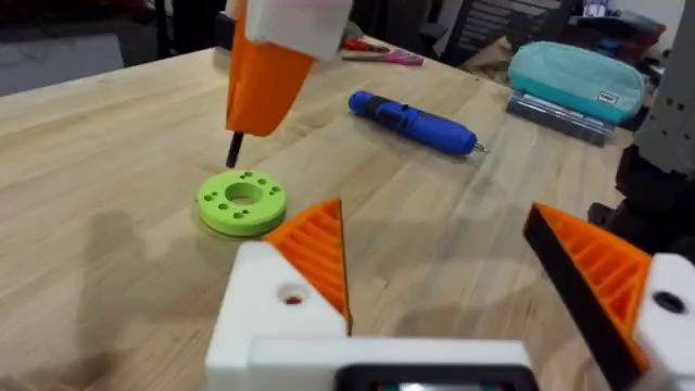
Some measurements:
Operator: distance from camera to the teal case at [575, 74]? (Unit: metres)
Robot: About 0.735 metres
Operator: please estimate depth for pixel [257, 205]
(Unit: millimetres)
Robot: About 388 millimetres
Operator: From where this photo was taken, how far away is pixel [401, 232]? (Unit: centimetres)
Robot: About 43.0 centimetres
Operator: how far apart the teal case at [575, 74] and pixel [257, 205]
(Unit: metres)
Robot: About 0.665 metres
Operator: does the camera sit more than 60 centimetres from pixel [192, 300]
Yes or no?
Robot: No
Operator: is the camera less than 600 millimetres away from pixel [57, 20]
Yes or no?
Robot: No
